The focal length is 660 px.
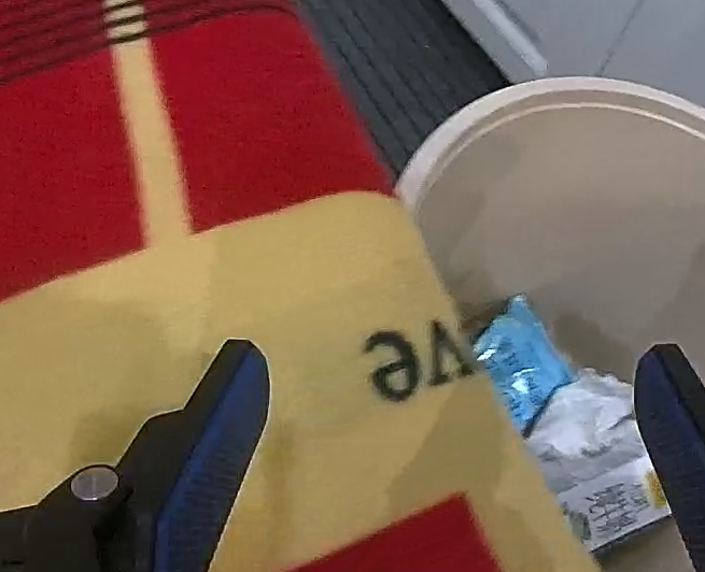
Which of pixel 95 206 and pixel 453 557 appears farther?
pixel 95 206

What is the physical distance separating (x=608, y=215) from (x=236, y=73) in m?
0.27

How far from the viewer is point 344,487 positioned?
14.1cm

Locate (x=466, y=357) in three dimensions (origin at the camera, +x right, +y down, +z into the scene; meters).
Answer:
(0.028, 0.018, 0.165)

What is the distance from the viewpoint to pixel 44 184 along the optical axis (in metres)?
0.16

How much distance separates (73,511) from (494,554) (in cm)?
9.5

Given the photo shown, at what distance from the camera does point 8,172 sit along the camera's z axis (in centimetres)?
16.4

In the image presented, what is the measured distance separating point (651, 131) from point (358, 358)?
252 millimetres

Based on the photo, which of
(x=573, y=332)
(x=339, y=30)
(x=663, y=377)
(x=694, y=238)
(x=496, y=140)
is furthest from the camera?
(x=339, y=30)

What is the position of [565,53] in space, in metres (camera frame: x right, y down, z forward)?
(0.254, -0.279, 0.733)

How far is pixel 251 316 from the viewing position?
15.5 cm

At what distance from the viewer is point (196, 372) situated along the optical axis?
14.7 centimetres

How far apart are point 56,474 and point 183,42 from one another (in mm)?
134

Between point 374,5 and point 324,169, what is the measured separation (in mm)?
863

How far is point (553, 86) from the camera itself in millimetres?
303

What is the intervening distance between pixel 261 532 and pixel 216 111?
0.375ft

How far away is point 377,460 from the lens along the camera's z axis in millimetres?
144

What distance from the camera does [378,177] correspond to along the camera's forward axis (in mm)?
186

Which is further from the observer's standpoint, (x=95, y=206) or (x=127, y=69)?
(x=127, y=69)

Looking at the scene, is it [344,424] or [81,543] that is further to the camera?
[344,424]

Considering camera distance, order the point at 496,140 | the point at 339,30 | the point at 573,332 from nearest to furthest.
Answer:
the point at 496,140 → the point at 573,332 → the point at 339,30

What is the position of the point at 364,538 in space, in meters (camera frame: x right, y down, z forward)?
(0.001, 0.055, 0.136)

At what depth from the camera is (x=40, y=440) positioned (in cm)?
13.4
